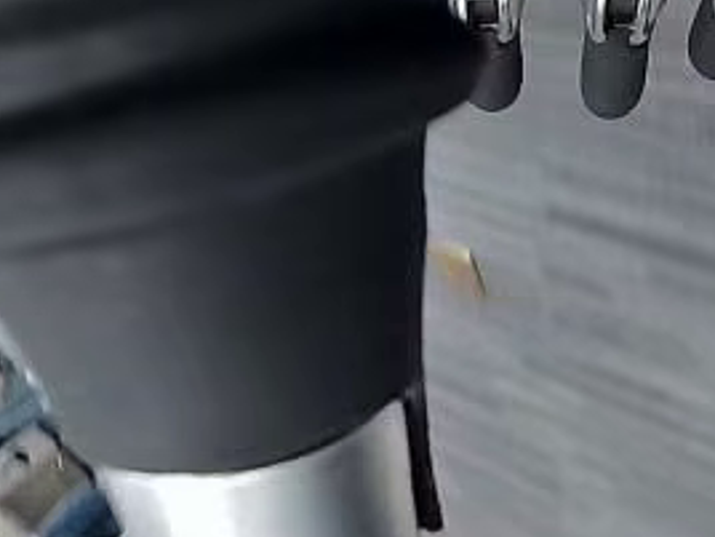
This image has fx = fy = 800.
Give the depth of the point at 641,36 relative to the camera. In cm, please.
20.0 centimeters

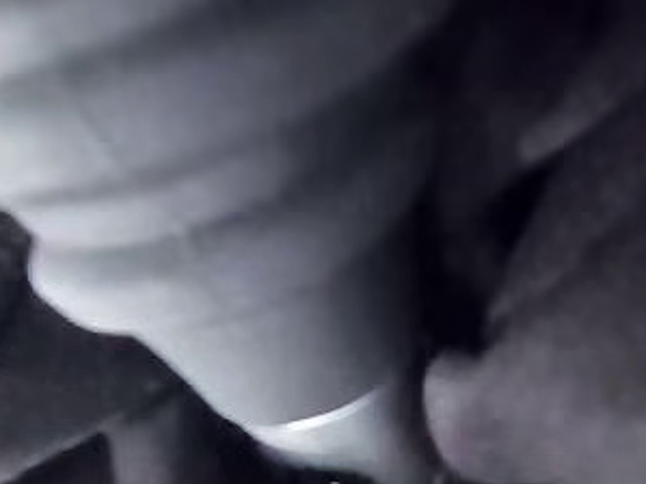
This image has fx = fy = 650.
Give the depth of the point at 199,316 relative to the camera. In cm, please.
5.9 centimeters

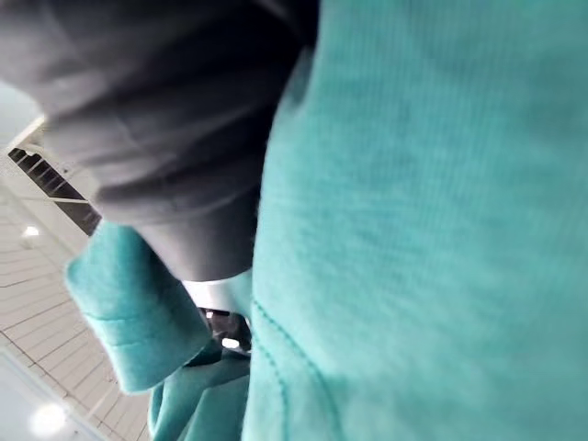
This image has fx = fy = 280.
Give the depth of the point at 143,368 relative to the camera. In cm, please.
7.7 centimeters

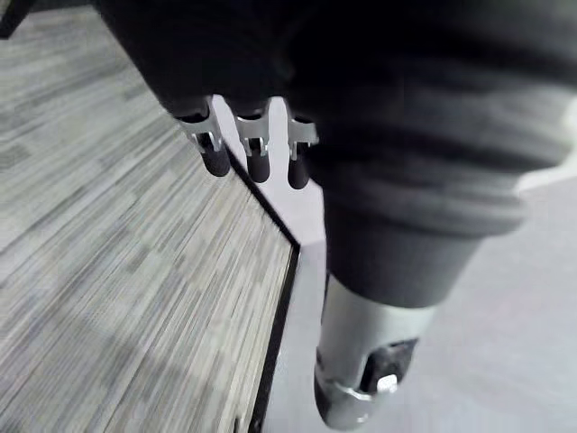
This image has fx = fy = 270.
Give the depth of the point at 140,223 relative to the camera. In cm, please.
68.6 centimeters

